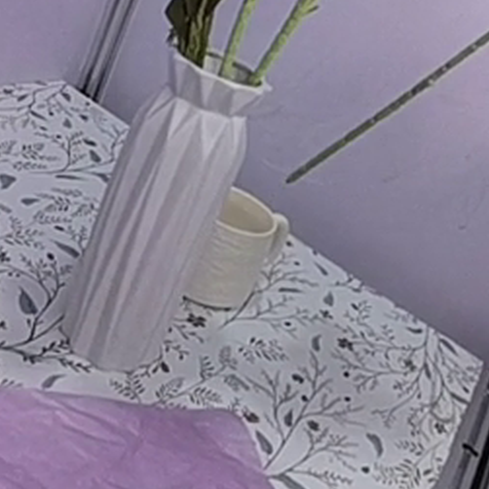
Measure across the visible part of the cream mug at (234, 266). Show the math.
Physical size ≈ 11.4 cm
Endpoints: (216, 308), (263, 203)
Size in the image = √((263 - 216)² + (308 - 203)²) = 115 px
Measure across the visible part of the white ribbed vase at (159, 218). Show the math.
Physical size ≈ 7.5 cm
Endpoints: (104, 196), (207, 237)
Size in the image = √((207 - 104)² + (237 - 196)²) = 111 px
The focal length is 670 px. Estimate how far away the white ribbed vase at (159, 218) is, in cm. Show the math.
Distance from the camera = focal length × physical size / size in the image = 670 × 7.5 / 111 = 45.3 cm
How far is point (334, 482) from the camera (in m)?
0.48
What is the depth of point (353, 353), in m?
0.65
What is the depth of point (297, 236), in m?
0.88
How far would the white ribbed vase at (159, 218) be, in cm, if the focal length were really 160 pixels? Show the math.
Distance from the camera = focal length × physical size / size in the image = 160 × 7.5 / 111 = 10.8 cm
